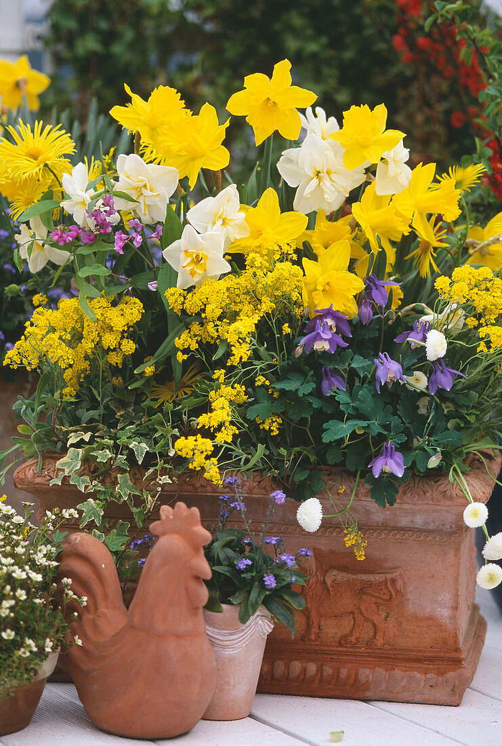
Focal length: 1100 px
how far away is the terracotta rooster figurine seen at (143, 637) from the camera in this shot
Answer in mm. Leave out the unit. 972
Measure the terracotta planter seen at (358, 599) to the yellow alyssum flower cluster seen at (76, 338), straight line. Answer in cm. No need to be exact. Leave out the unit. 39
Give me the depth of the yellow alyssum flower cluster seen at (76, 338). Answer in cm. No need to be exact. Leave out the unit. 115
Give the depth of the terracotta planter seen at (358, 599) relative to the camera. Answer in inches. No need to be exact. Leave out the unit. 43
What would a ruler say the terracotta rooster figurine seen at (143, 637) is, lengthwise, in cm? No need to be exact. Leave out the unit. 20
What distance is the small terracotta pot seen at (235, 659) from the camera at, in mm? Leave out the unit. 1028
